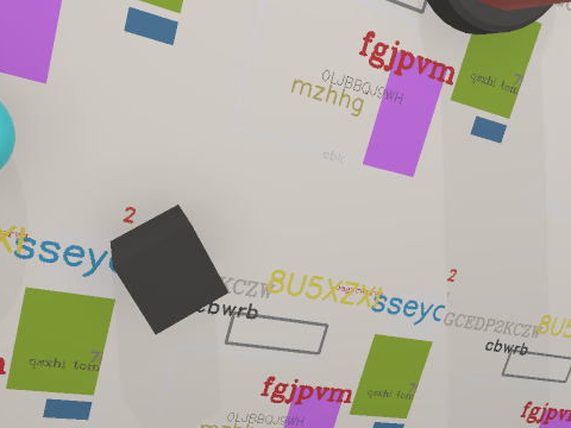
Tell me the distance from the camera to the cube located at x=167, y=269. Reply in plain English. The cube located at x=167, y=269 lies at roughly 24.3 cm from the camera.
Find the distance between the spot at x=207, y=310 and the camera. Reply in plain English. Seen from the camera, the spot at x=207, y=310 lies at a depth of 29.8 cm.
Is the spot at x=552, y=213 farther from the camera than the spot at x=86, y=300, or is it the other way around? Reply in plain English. Of the spot at x=552, y=213 and the spot at x=86, y=300, the one with the larger depth is the spot at x=552, y=213.
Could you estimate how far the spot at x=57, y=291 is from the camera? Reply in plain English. The distance between the lens and the spot at x=57, y=291 is 26.8 cm.
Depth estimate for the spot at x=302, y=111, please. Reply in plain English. The image puts the spot at x=302, y=111 at a depth of 28.9 cm.
